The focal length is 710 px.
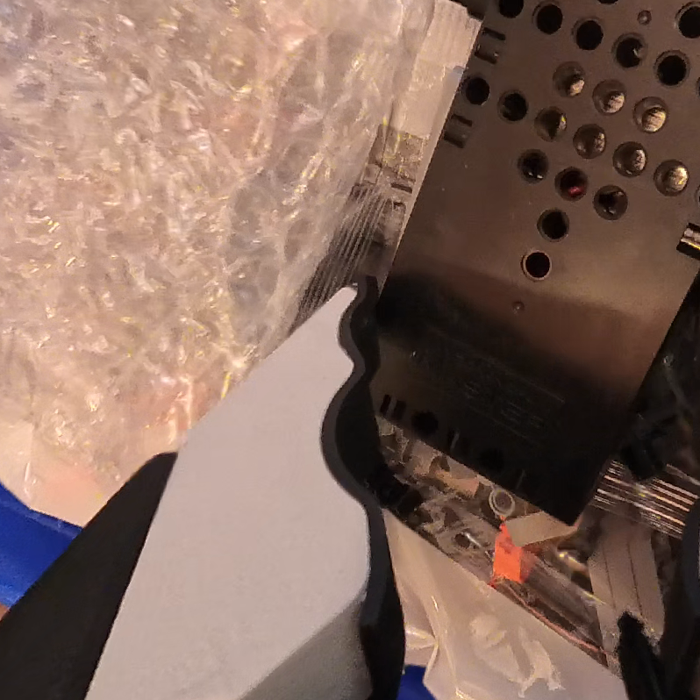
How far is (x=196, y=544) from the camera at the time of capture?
8.4cm

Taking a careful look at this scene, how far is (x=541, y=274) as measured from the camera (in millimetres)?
138

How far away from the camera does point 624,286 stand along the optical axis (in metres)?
0.13

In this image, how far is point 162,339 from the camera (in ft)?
0.53

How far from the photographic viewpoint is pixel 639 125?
0.399ft

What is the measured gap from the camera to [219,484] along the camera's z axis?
93 millimetres

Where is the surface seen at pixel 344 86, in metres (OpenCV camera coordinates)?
(0.001, -0.050, 0.141)

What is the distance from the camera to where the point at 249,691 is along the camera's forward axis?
67 mm

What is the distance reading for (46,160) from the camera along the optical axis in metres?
0.15

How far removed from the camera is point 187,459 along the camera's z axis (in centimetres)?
9.8

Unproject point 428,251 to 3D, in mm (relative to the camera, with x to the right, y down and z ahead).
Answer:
(17, -20, 145)
